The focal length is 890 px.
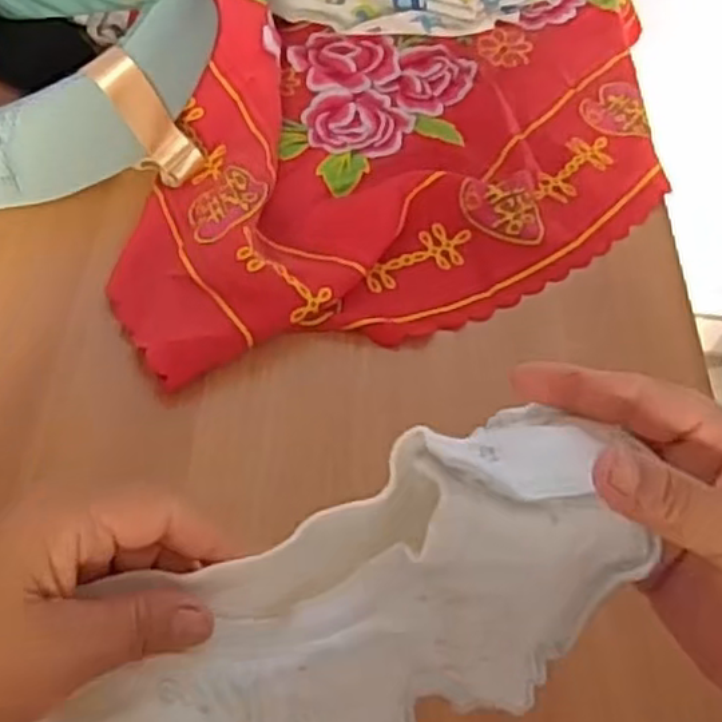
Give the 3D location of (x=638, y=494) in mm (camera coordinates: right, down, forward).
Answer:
(86, 40, 303)

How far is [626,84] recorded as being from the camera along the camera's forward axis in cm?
68.5

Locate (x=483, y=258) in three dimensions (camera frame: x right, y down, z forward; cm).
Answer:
(7.5, -6.7, 56.8)

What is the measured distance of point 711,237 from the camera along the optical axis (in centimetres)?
136.5

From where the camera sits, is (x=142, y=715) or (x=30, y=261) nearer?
(x=142, y=715)

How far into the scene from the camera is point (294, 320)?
0.508 m

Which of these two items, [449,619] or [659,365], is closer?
[449,619]

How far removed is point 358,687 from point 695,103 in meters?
1.150

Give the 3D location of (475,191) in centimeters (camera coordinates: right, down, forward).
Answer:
(7.1, -10.9, 56.2)

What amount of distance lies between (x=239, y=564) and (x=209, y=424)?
167mm

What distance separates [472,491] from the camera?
306mm

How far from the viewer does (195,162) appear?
1.879 ft

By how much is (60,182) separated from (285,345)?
0.596 ft

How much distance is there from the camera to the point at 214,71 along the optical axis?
0.592m

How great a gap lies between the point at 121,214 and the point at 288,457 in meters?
0.197

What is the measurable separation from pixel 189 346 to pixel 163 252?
7.4cm

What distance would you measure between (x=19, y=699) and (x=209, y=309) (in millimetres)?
259

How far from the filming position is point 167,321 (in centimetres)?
49.4

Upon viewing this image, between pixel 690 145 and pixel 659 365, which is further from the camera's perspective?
pixel 690 145

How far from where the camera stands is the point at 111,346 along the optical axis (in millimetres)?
500

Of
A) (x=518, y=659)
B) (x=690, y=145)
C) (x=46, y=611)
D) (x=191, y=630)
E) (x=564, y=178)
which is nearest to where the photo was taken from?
(x=46, y=611)

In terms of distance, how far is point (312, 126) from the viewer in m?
0.618

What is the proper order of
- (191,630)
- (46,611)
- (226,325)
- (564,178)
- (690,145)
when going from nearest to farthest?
1. (46,611)
2. (191,630)
3. (226,325)
4. (564,178)
5. (690,145)
